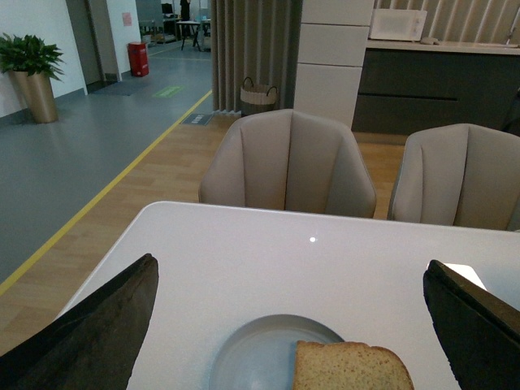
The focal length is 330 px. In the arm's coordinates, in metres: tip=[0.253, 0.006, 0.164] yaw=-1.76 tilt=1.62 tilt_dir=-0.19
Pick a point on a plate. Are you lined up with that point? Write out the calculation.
Plate: pixel (253, 357)
Going straight down, the gripper lands: below the image
Error right in the image: about -0.006 m
Error up in the image: about 0.215 m
Image right, in the arm's axes = (cos(yaw), sin(yaw)) = (cos(-1.76), sin(-1.76)) = (-0.188, -0.982)
Image up, in the arm's axes = (-sin(yaw), cos(yaw)) = (0.982, -0.188)
Move = error right * image right + error up * image up = -0.006 * (-0.188, -0.982) + 0.215 * (0.982, -0.188) = (0.212, -0.035) m
New position = tip + move = (0.253, 0.006) + (0.212, -0.035) = (0.465, -0.029) m
Distance to move = sqrt(0.212^2 + (-0.035)^2) = 0.215 m
Lined up (within 0.02 m)? 0.215 >= 0.02, so no
